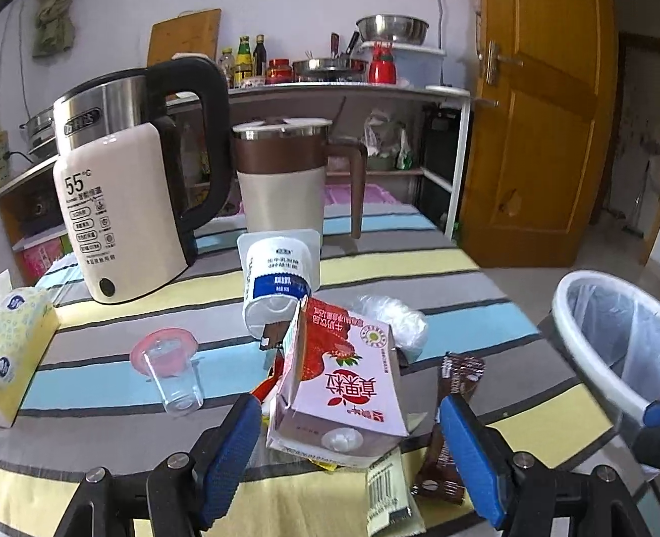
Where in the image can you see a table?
(78,446)

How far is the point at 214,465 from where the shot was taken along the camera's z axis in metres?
0.068

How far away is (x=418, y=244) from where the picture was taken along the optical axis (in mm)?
343

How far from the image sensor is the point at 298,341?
13.0 cm

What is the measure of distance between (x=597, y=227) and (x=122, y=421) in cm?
325.4

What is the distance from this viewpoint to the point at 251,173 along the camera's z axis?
25.1cm

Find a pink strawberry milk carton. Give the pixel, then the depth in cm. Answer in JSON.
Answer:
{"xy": [343, 387], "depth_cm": 11.5}

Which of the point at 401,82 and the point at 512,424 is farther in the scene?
the point at 401,82

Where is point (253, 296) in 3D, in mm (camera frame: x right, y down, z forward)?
(-48, 17, 189)

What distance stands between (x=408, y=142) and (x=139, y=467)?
1366mm

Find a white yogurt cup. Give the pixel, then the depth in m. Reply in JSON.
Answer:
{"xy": [276, 277], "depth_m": 0.197}

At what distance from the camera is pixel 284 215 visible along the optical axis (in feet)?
0.883

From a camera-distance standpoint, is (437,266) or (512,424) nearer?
(512,424)

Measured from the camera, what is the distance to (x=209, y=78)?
0.224 m

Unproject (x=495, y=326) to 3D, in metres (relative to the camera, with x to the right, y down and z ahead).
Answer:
(0.133, 0.043, 0.220)

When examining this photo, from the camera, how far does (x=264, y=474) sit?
128 millimetres

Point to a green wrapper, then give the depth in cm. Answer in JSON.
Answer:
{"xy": [388, 493], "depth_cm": 10.0}

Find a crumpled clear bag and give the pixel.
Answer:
[399, 323]

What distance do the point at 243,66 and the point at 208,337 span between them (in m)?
1.181

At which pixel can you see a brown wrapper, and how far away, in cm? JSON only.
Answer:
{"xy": [439, 470], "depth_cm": 11.9}

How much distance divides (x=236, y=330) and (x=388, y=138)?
1103mm

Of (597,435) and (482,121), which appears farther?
(482,121)

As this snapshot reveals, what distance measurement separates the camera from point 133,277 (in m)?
0.258
